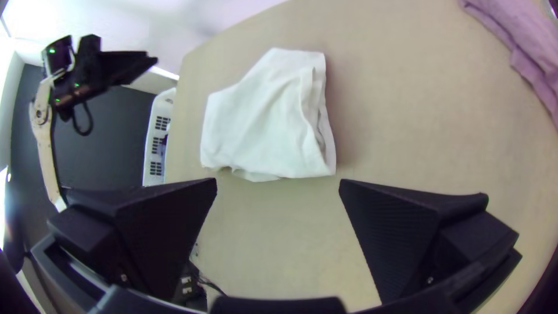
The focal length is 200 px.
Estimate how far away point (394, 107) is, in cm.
23.8
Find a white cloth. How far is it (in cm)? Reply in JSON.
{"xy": [266, 132], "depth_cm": 29.5}
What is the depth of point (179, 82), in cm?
73.1
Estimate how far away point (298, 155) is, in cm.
25.8
